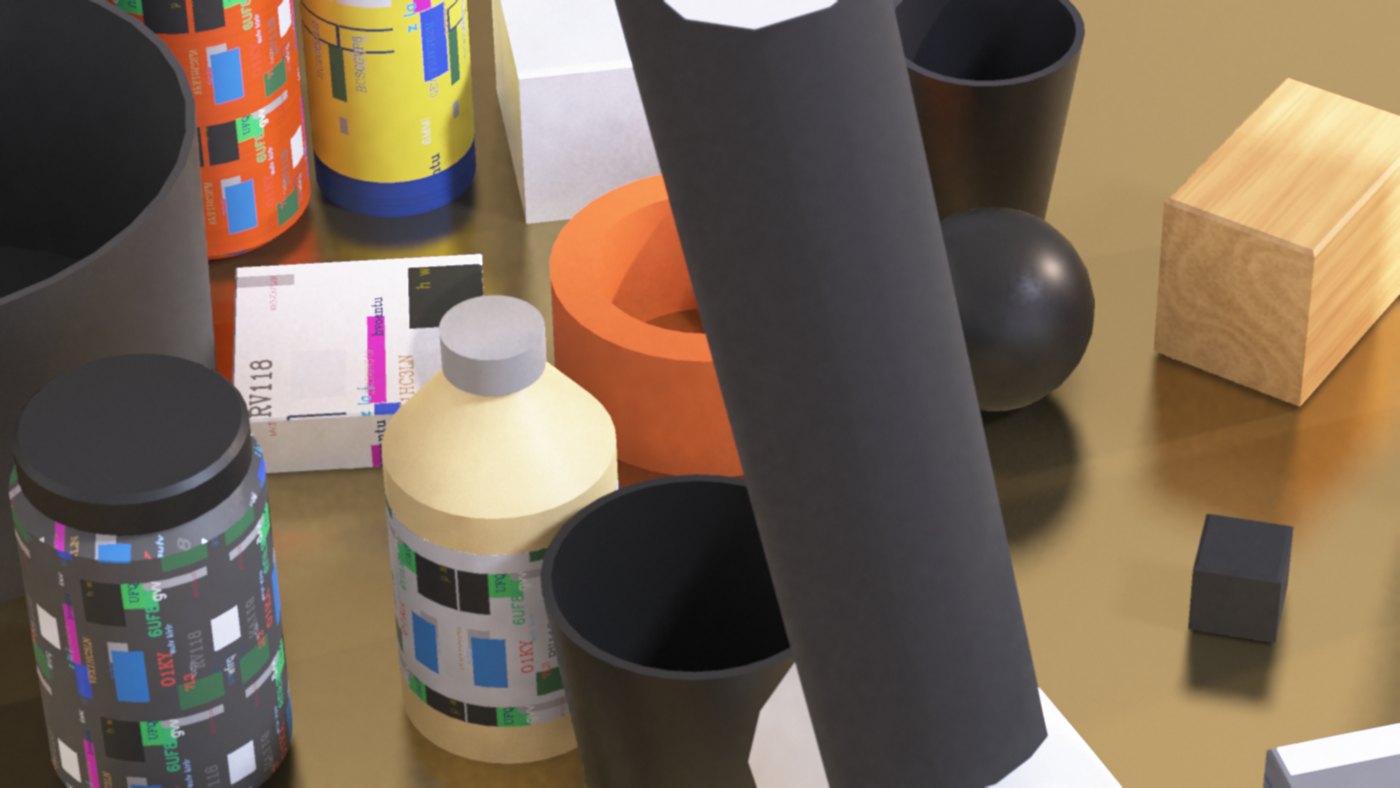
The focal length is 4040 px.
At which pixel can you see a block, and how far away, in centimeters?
(568, 104), 139.0 centimeters

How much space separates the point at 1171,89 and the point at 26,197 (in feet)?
1.36

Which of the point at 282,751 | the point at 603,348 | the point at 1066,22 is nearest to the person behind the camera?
the point at 282,751

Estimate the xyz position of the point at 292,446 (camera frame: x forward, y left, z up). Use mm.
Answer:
(1307, 132, -17)

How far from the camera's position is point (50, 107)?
1363 mm

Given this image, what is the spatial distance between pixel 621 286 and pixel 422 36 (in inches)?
4.44

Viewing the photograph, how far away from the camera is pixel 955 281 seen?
129.2cm

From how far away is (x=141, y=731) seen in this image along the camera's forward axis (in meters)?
1.16

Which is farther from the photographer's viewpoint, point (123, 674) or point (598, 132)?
point (598, 132)

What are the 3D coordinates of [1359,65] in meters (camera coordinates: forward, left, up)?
(1.487, -0.243, 0.121)

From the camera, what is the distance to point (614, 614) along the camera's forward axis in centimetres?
116.8

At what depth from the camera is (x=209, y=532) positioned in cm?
112.6

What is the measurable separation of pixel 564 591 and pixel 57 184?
32.9 centimetres

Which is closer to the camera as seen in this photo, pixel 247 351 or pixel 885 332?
pixel 885 332

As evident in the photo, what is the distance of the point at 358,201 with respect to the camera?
142.2 centimetres

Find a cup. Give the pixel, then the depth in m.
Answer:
(991, 119), 1.354 m

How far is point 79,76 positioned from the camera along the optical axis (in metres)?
1.35

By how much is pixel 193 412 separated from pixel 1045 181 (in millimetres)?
371

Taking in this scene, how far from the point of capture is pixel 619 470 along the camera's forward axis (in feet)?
4.31
